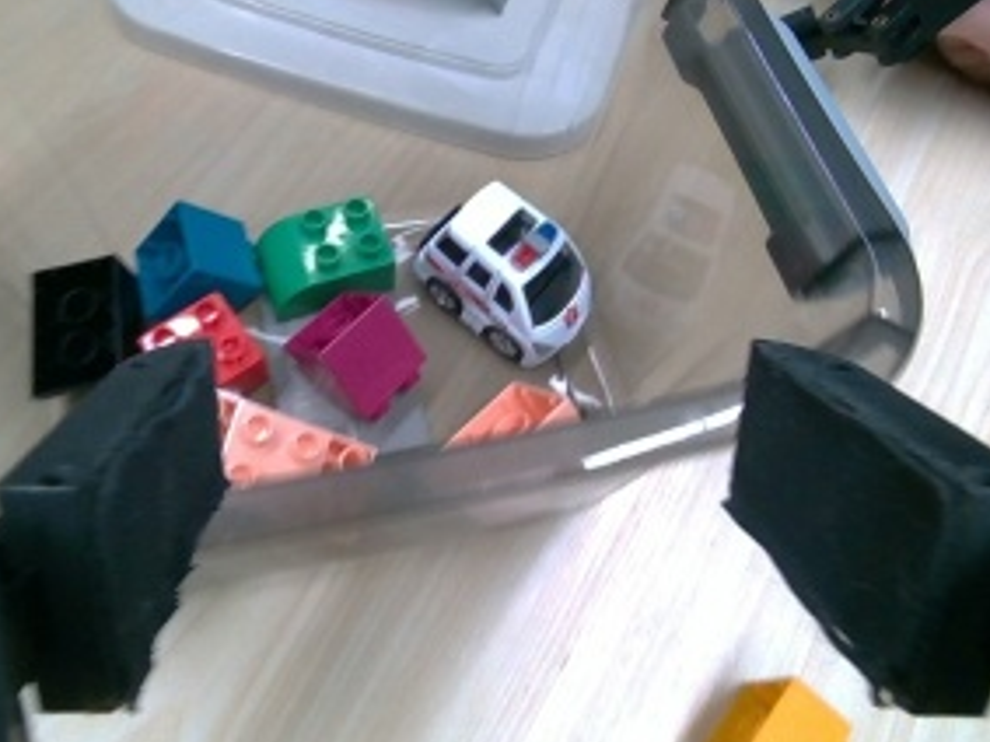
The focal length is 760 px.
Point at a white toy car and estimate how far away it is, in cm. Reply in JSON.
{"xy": [508, 274], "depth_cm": 25.7}
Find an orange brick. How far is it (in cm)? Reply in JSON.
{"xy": [778, 726], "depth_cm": 20.8}
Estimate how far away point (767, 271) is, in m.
0.195
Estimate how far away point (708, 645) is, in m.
0.247
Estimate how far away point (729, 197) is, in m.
0.210
